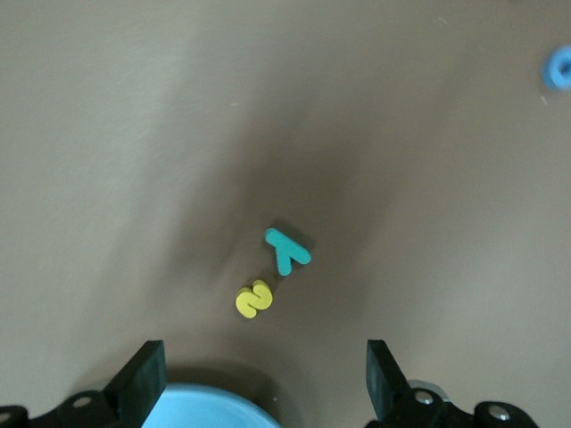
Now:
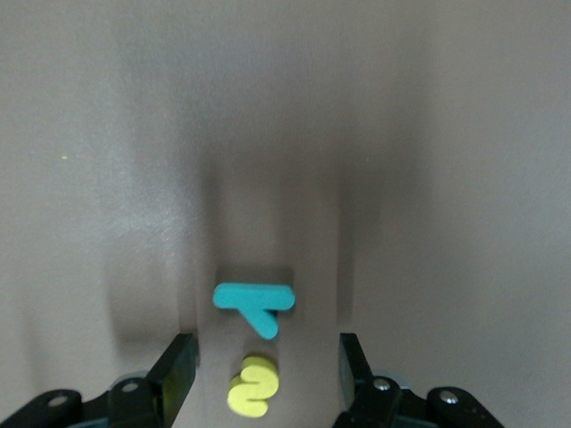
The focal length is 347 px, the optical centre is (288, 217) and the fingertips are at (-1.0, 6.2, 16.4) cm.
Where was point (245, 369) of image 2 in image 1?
[257, 286]
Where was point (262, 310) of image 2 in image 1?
[288, 257]
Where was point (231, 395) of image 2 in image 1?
[240, 296]
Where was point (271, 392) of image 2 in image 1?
[264, 307]
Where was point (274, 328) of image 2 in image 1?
[288, 270]
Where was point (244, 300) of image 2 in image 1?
[282, 245]
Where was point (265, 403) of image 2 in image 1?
[256, 311]
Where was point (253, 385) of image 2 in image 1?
[256, 297]
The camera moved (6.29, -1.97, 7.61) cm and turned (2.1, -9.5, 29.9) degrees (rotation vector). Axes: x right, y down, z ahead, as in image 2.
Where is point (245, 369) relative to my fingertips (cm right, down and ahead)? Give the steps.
Match in image 1: (257, 286)
Lens distortion: small
Corrected for the turn = (257, 286) rotated by (-2.1, 9.5, -29.9) degrees = (355, 291)
Disparity in x = 355 - 245 = 110 px
Pixels from centre = 355 - 288 = 67 px
Depth = (focal length * move right - pixels from centre * move ahead) / disparity = (347 * 6.29 - 67 * 7.61) / 110 = (2182.63 - 509.87) / 110 = 1672.76 / 110 = 15.2 cm
Right of the camera = (x - centre x) * depth / focal length = (245 - 288) * 15.2 / 347 = -1.9 cm
Down from the camera = (y - centre y) * depth / focal length = (369 - 217) * 15.2 / 347 = 6.7 cm
From the fingertips = (right, down, depth) - fingertips = (-1.9, 6.7, 15.2) - (-1.0, 6.2, 16.4) = (-0.9, 0.5, -1.2) cm
Between the fingers? yes
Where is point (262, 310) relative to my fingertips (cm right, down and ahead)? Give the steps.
Match in image 1: (288, 257)
Lens distortion: small
Corrected for the turn = (288, 257) rotated by (-2.1, 9.5, -29.9) degrees = (367, 250)
Disparity in x = 367 - 262 = 105 px
Pixels from centre = 367 - 288 = 79 px
Depth = (focal length * move right - pixels from centre * move ahead) / disparity = (347 * 6.29 - 79 * 7.61) / 105 = (2182.63 - 601.19) / 105 = 1581.44 / 105 = 15.1 cm
Right of the camera = (x - centre x) * depth / focal length = (262 - 288) * 15.1 / 347 = -1.1 cm
Down from the camera = (y - centre y) * depth / focal length = (310 - 217) * 15.1 / 347 = 4.0 cm
From the fingertips = (right, down, depth) - fingertips = (-1.1, 4.0, 15.1) - (-1.0, 6.2, 16.4) = (-0.1, -2.2, -1.3) cm
Between the fingers? no
